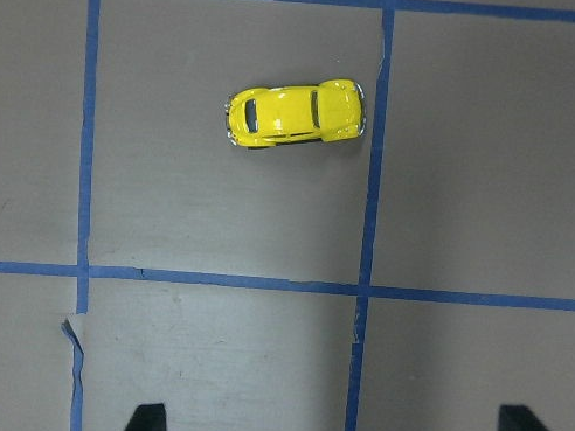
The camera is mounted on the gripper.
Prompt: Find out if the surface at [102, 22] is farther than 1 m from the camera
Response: No

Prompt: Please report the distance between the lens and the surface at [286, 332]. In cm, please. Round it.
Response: About 48 cm from the camera.

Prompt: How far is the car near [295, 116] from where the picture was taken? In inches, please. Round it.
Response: About 17 in.

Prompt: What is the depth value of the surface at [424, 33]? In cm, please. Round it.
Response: Depth: 45 cm.

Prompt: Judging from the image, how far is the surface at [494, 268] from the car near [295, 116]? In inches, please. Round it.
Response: They're about 9 in apart.

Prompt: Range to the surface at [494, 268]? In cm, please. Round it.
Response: Approximately 47 cm.

